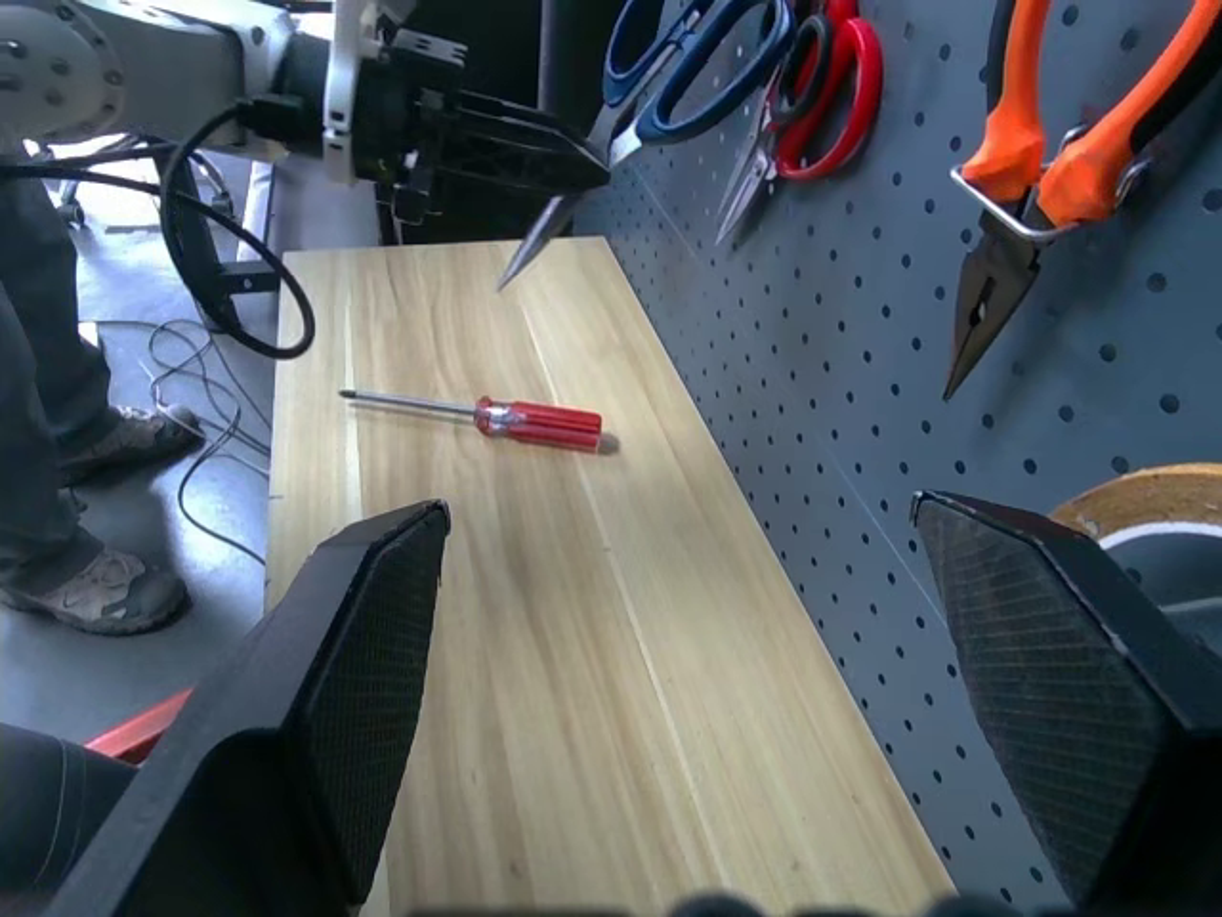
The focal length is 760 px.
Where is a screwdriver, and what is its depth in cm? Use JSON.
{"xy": [541, 425], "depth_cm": 49.9}
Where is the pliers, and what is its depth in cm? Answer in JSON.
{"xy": [1037, 201], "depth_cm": 21.5}
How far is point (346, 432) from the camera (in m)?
0.500
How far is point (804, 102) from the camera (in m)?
0.337
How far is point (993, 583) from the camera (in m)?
0.086
